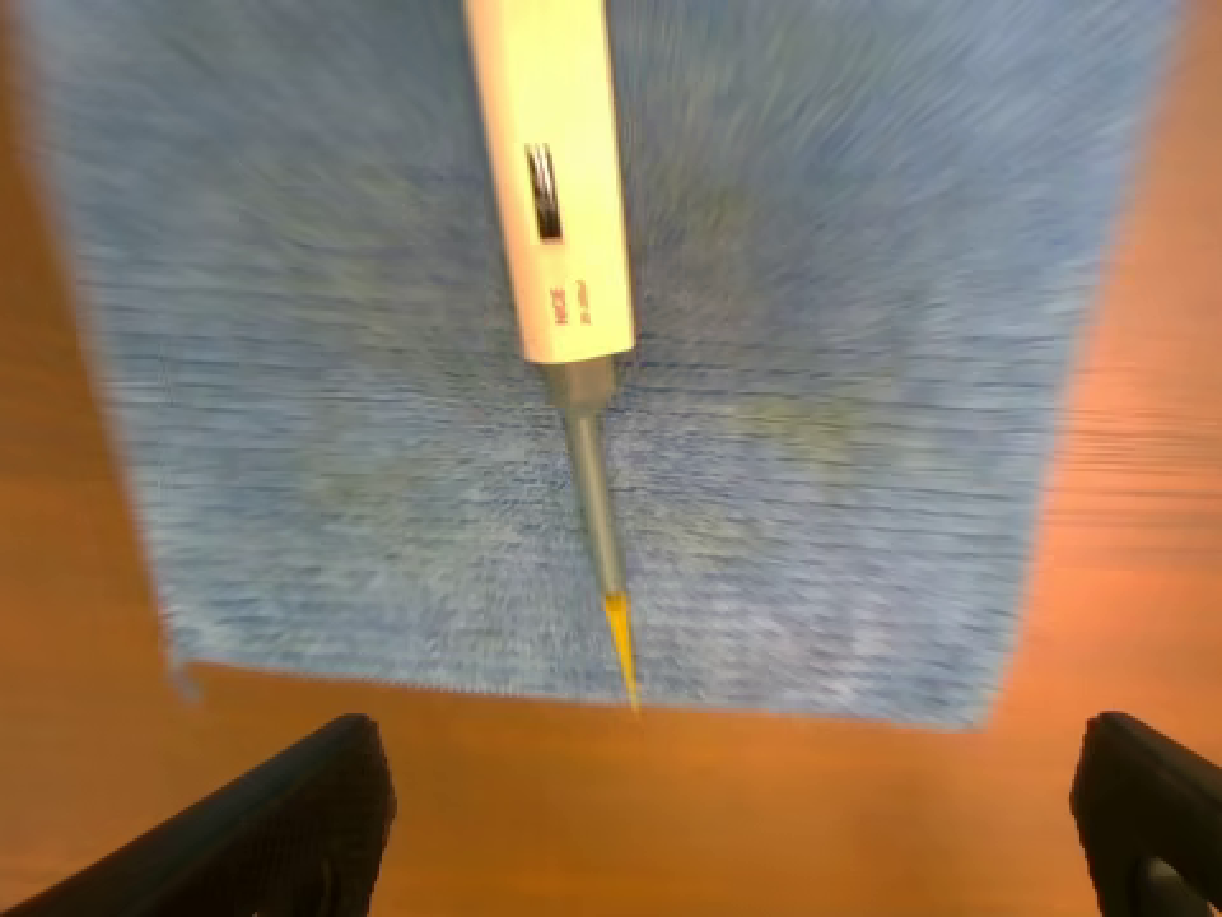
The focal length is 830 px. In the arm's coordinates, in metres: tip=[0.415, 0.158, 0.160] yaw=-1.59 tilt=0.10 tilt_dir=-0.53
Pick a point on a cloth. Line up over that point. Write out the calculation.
Cloth: at (877, 149)
Spot straight below the gripper: (721, 372)
Gap right in the picture ≈ 0.043 m
Gap up in the picture ≈ 0.064 m
Picture right, in the arm's axes = (cos(yaw), sin(yaw)) = (cos(-1.59), sin(-1.59)) = (-0.019, -1.000)
Picture up, in the arm's axes = (-sin(yaw), cos(yaw)) = (1.000, -0.019)
Move = gap right × picture right + gap up × picture up = 0.043 × (-0.019, -1.000) + 0.064 × (1.000, -0.019) = (0.063, -0.044) m
Target = tip + move = (0.415, 0.158) + (0.063, -0.044) = (0.478, 0.114) m
Distance to move = √(0.063² + (-0.044)²) = 0.077 m
Lined up already (within 0.02 m)? 0.077 ≥ 0.02, so no
